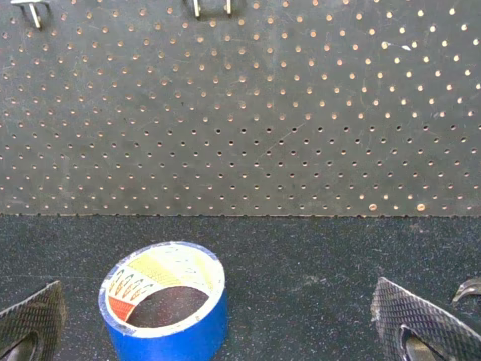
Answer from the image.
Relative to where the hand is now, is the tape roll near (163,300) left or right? Left for the tape roll near (163,300).
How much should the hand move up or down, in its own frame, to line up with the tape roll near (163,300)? Shift 6.1in down to line up.
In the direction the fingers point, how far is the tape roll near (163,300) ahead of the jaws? About 5.2in, forward only.
